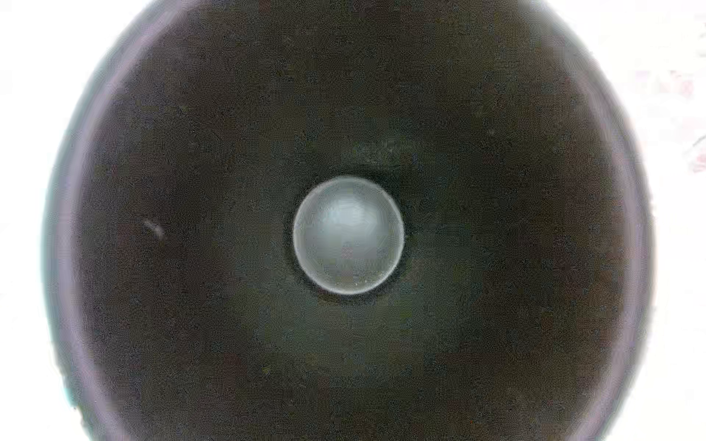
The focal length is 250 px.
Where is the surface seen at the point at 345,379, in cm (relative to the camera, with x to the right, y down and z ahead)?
(-0.2, 4.6, 7.7)

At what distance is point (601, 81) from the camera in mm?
46

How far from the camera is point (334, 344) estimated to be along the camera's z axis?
90 millimetres

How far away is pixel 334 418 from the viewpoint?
0.062 meters

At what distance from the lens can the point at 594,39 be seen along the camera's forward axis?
16.6 cm

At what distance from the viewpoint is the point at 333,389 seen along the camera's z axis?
0.072 metres

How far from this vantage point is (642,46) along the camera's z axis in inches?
6.44

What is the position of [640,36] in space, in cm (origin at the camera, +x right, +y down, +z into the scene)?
(19.2, -11.4, 16.4)

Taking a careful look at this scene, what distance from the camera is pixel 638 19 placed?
0.543ft

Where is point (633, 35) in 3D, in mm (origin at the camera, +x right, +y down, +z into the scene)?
(188, -115, 165)

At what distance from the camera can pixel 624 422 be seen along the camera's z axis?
0.144 meters

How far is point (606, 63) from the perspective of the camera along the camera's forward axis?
6.43 inches
